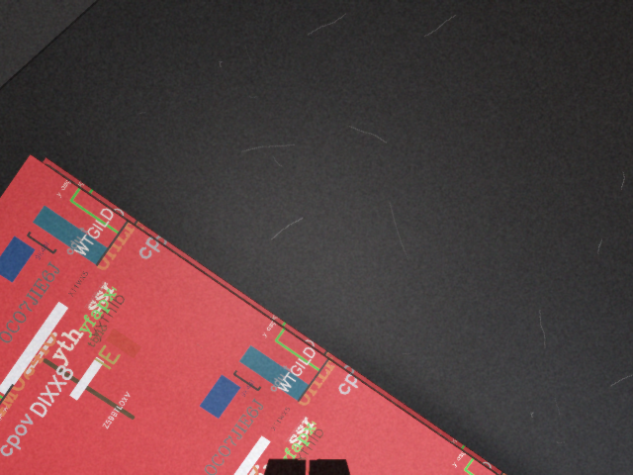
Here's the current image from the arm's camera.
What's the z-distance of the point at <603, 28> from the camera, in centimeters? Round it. 18 cm.
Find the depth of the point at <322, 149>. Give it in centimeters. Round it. 18 cm.
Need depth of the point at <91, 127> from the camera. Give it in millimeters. 174 mm.
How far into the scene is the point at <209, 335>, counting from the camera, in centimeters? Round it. 17 cm.
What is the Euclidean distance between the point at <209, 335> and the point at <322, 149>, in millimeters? 82 mm.
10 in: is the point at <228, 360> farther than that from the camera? No.
